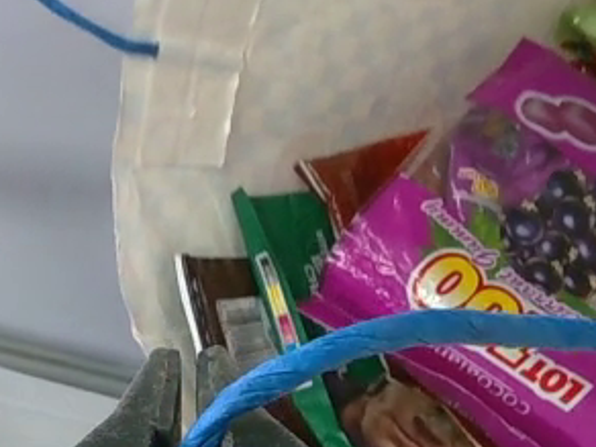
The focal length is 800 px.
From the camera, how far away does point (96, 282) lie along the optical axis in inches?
31.03

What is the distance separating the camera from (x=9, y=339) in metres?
0.799

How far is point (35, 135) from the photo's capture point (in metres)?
0.648

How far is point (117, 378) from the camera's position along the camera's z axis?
846 millimetres

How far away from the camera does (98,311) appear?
82.0cm

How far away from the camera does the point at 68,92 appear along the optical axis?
0.628 metres

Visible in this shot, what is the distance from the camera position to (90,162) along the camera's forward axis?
2.236ft

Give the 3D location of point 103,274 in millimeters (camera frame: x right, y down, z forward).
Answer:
(-195, 51, 780)

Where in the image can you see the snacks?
(560, 262)

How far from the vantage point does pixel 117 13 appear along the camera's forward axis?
59.0 cm
